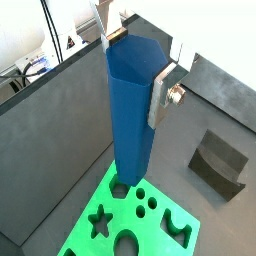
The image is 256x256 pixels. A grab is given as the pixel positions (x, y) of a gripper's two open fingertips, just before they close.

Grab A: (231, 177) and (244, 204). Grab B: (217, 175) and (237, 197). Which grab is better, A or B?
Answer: A

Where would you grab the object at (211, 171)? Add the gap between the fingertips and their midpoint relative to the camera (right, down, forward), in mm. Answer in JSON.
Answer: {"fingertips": [[215, 192], [223, 171]], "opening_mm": 54, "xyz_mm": [245, 102, 401]}

